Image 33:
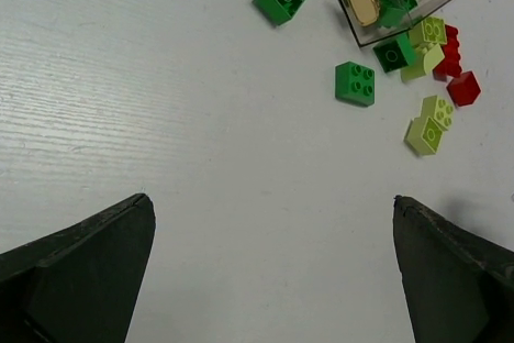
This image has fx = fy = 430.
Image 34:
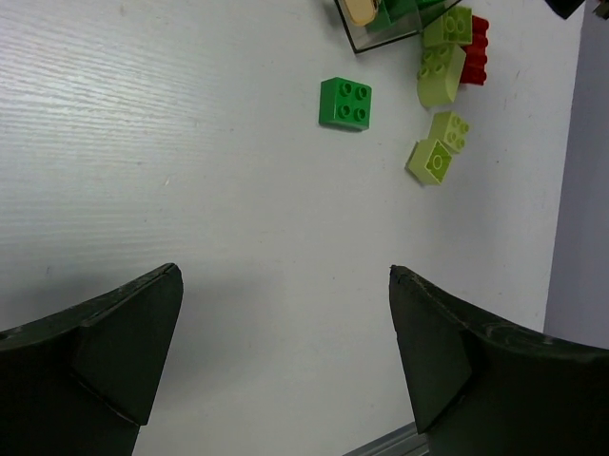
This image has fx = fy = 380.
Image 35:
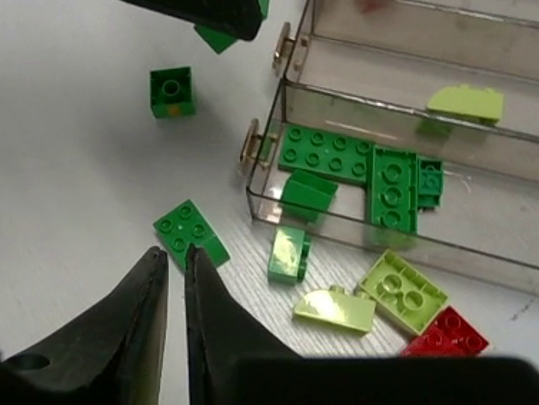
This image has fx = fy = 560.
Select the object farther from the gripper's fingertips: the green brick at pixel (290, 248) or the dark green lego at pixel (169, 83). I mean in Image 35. The dark green lego
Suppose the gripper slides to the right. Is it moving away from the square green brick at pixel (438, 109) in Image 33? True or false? False
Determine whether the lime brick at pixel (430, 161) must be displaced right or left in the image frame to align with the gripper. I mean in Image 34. Left
